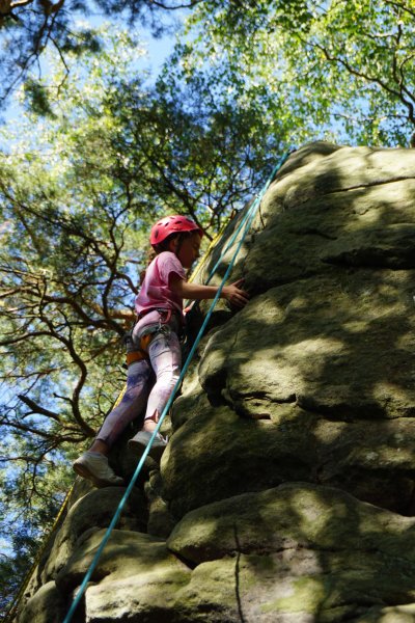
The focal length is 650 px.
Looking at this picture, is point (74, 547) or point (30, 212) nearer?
point (74, 547)

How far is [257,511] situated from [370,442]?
0.55 meters

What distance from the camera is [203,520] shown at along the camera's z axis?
2.61 meters

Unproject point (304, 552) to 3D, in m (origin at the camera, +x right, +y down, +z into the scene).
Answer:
(0.35, 0.86, 2.32)

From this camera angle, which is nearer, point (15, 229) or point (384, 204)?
point (384, 204)

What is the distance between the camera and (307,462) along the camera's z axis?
274cm

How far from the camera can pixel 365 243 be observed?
3.67 m

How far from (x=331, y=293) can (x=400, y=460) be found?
1.21m

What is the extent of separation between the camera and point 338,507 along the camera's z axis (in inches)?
96.3

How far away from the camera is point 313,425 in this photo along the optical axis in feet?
9.41

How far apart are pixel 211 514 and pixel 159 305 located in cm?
180

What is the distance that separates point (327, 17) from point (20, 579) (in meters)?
12.4

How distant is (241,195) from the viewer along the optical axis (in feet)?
31.9

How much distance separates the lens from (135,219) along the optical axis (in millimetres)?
9586

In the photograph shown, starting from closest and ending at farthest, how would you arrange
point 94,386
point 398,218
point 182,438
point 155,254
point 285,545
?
point 285,545, point 182,438, point 398,218, point 155,254, point 94,386

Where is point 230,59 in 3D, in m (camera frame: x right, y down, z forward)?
(0.52, -5.56, 14.41)

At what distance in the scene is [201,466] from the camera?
2904 mm

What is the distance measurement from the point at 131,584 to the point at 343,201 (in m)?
2.67

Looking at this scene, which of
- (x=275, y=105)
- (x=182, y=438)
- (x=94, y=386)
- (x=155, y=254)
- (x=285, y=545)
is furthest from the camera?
(x=275, y=105)

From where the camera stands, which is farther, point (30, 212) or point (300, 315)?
point (30, 212)

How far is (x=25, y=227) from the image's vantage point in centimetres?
889

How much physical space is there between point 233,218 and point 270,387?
108 inches

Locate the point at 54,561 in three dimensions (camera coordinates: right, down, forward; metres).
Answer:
(-0.84, 1.37, 3.58)
